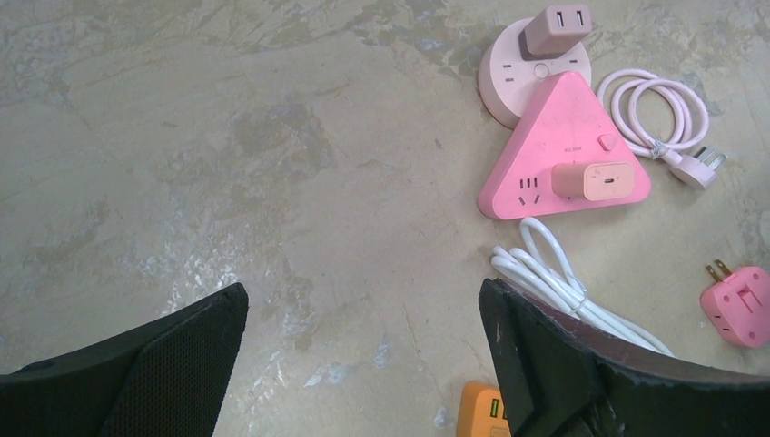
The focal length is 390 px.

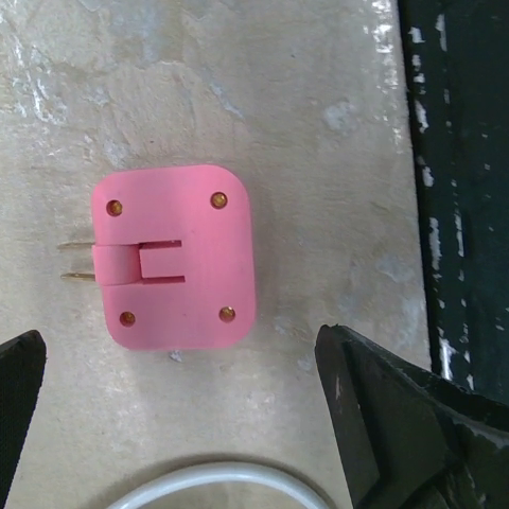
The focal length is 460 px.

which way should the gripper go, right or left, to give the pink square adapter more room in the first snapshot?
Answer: left
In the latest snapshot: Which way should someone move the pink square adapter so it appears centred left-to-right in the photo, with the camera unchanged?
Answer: right
